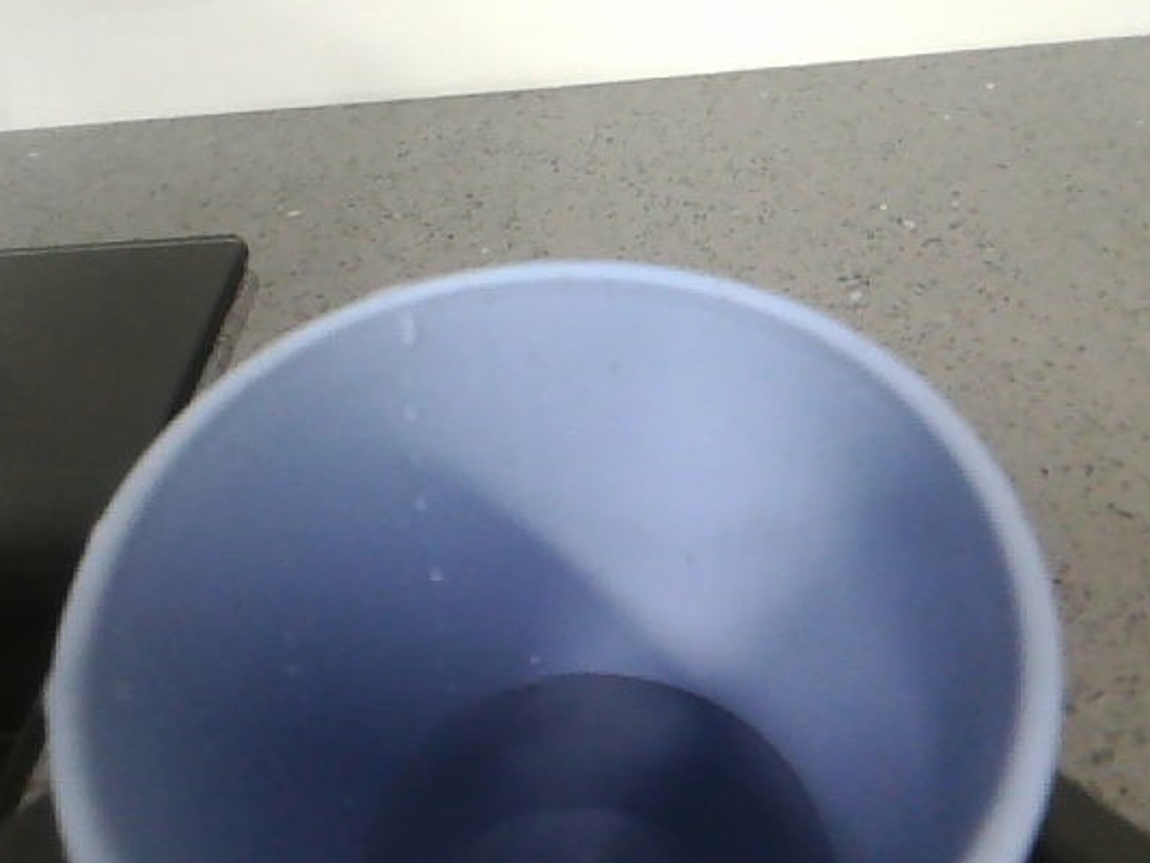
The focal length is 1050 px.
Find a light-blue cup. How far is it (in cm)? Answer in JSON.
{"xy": [566, 570], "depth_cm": 11.8}
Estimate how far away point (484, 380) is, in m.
0.101
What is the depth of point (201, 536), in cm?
8.6
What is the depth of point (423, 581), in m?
0.110
